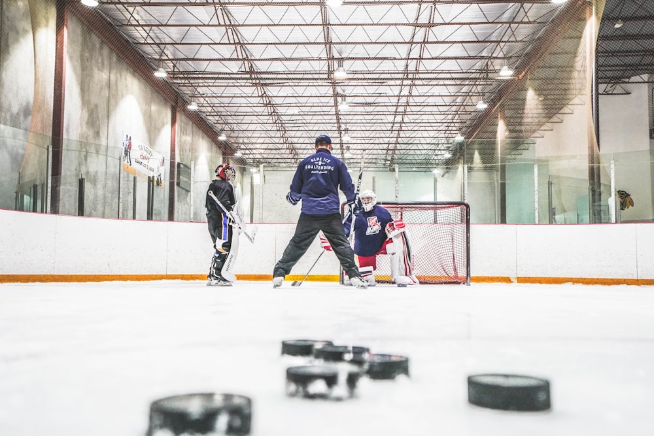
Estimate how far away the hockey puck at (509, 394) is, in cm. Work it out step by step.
Opposite edges: (467, 392), (550, 392)
Actual size: about 15.6 cm
Size in pixels = 550 - 467 = 83 px
Focal length: about 540 px
Depth = focal length * actual size / size in pixels = 540 * 15.6 / 83 = 101.5 cm
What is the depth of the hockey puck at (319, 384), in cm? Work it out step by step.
Opposite edges: (285, 373), (361, 376)
Actual size: about 15.7 cm
Size in pixels = sqrt((361 - 285)^2 + (376 - 373)^2) = 76 px
Depth = focal length * actual size / size in pixels = 540 * 15.7 / 76 = 111.6 cm
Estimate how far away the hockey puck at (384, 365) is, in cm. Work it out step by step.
Opposite edges: (366, 366), (409, 366)
Actual size: about 10.1 cm
Size in pixels = 409 - 366 = 43 px
Depth = focal length * actual size / size in pixels = 540 * 10.1 / 43 = 126.8 cm
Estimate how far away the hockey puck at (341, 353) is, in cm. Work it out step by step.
Opposite edges: (314, 350), (366, 355)
Actual size: about 14.2 cm
Size in pixels = sqrt((366 - 314)^2 + (355 - 350)^2) = 52 px
Depth = focal length * actual size / size in pixels = 540 * 14.2 / 52 = 147.5 cm
